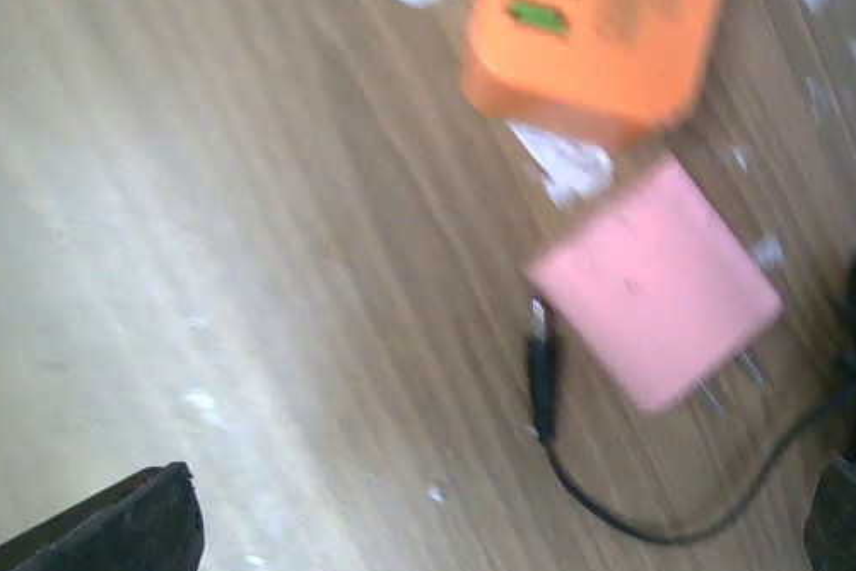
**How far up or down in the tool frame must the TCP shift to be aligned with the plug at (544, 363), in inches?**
The TCP, moving up or down in the gripper's own frame to center on the plug at (544, 363), needs to go 0.8 in down.

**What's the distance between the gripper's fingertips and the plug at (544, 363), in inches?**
Right now, the plug at (544, 363) is 2.7 in from the gripper tips.

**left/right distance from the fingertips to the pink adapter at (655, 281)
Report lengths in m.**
The side offset from the fingertips to the pink adapter at (655, 281) works out to 0.032 m to the right.

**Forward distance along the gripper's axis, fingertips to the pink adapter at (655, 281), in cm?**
Ignoring sideways offset, the pink adapter at (655, 281) is ahead of the fingertips along the gripper's axis by 5.7 cm.

